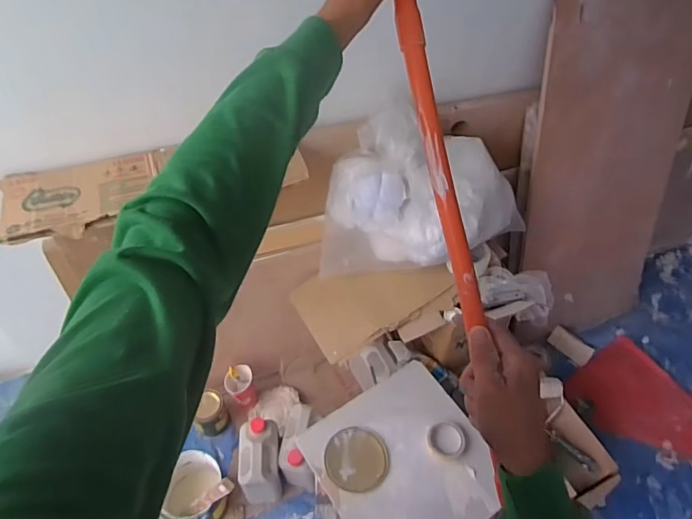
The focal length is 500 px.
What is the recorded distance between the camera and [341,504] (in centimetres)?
121.1

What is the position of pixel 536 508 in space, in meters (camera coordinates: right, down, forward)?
(0.159, 0.208, 0.419)

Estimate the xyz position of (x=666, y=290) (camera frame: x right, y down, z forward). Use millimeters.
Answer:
(1366, 133, 2138)

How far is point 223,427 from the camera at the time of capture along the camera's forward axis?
5.364 feet

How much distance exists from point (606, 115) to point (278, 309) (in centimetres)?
120.3

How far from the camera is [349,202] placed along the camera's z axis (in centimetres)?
128.0

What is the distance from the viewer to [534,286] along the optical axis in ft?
4.462

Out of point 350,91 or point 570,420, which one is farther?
point 570,420

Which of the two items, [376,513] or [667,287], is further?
[667,287]

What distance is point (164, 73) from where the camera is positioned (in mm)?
1293

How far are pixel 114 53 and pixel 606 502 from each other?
74.72 inches

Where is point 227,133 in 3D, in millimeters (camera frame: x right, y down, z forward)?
(-89, -94, 376)

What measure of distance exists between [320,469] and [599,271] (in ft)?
4.100

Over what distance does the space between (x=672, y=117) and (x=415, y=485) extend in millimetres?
1414

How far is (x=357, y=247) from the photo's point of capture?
55.88 inches

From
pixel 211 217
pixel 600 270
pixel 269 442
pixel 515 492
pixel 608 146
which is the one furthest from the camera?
pixel 600 270

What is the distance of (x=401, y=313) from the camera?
138.8 centimetres

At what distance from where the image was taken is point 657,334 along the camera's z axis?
1.988 meters

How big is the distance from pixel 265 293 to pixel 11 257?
717 millimetres

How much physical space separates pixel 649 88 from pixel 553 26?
455 mm

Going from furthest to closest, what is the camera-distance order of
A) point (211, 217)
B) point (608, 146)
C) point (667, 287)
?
point (667, 287) → point (608, 146) → point (211, 217)

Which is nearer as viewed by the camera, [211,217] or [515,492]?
[211,217]

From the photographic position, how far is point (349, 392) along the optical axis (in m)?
1.770
